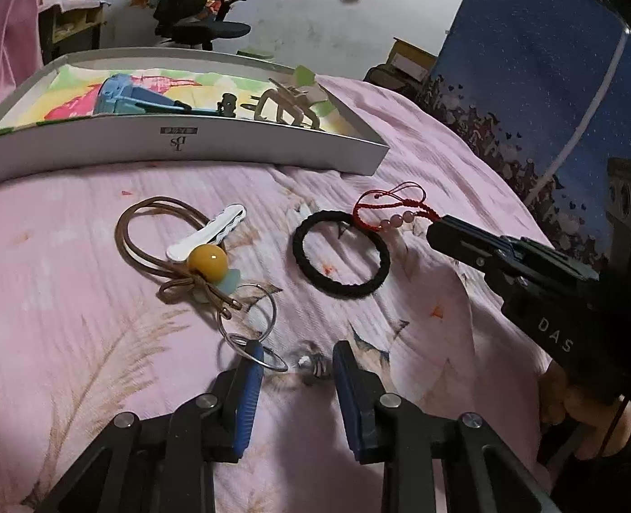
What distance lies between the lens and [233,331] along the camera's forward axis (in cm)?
10.4

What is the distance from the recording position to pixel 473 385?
12.1 cm

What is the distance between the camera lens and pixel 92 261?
3.57 inches

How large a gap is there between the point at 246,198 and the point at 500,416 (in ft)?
0.643

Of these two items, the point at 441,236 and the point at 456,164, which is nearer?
the point at 441,236

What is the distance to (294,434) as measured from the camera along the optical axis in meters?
0.085

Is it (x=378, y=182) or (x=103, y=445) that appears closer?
(x=103, y=445)

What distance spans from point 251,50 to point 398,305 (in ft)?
6.888

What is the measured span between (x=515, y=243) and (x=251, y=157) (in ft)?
0.618

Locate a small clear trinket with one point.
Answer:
(312,363)

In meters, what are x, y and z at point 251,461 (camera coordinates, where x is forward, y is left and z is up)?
(0.070, 0.020, -0.066)

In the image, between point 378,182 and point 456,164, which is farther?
point 456,164

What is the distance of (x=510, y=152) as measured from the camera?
33.83 inches

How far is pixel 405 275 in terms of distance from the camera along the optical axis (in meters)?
0.164

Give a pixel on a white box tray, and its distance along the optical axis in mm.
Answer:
(176,144), 148 mm

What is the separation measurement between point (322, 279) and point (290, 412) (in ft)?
0.221

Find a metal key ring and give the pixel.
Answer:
(248, 314)

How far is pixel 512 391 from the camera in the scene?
0.125 meters

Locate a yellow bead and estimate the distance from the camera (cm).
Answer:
(208, 259), 10.5 cm

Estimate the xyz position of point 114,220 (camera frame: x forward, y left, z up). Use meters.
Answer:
(0.111, 0.099, 0.020)

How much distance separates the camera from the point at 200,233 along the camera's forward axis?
5.05 inches

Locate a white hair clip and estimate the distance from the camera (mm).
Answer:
(208, 233), 130 mm
